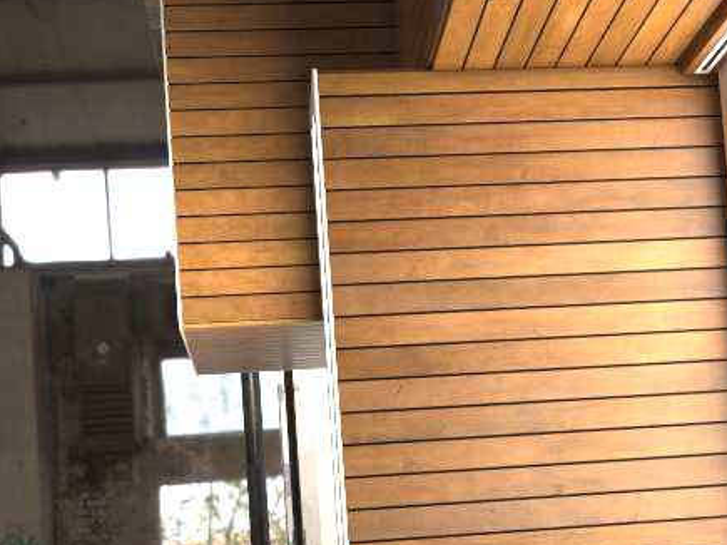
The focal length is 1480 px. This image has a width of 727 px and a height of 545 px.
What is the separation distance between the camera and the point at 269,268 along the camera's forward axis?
292 inches

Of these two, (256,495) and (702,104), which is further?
(256,495)

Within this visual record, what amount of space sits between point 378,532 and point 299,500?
341 centimetres

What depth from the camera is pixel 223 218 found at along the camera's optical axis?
24.5 ft

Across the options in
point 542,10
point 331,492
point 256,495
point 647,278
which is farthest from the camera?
point 256,495

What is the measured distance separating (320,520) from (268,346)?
2427 millimetres

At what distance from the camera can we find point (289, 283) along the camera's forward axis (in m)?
7.41

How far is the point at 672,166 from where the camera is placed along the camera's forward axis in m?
6.42

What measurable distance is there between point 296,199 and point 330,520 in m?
3.34

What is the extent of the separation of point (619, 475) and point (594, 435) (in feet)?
0.65

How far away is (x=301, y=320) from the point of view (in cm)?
738

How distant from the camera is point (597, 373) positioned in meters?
6.20

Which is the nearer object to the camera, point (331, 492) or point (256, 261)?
point (256, 261)

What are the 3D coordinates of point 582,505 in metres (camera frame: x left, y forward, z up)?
(-0.91, 6.08, -0.97)

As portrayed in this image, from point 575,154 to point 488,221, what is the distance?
0.48 m

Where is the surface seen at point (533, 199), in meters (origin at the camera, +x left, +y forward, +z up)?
(-0.73, 6.35, 0.31)

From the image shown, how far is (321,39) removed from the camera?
7687 millimetres

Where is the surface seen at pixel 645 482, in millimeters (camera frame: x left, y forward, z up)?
(-1188, 6117, -877)

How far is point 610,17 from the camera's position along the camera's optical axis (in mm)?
5946

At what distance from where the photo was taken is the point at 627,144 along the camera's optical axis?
6.43 meters

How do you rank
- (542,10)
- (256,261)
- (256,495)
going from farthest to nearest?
1. (256,495)
2. (256,261)
3. (542,10)

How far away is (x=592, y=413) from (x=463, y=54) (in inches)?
62.4
